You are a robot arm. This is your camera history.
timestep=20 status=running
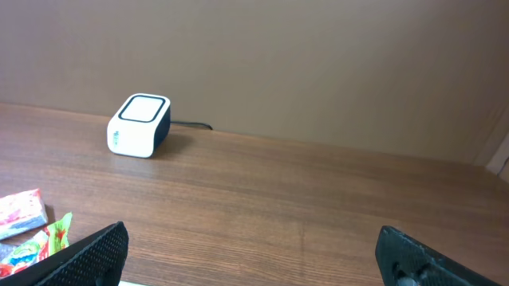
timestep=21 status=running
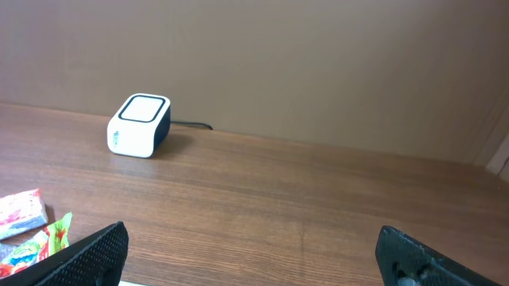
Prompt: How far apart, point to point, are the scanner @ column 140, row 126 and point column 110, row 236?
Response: 42.2 centimeters

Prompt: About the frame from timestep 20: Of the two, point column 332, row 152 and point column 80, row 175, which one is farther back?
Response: Point column 332, row 152.

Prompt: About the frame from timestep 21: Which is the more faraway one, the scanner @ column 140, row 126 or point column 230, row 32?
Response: That's point column 230, row 32.

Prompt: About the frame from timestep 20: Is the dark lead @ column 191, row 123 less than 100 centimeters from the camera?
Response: Yes.

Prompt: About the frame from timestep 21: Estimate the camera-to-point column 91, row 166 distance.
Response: About 44.0 centimeters from the camera.

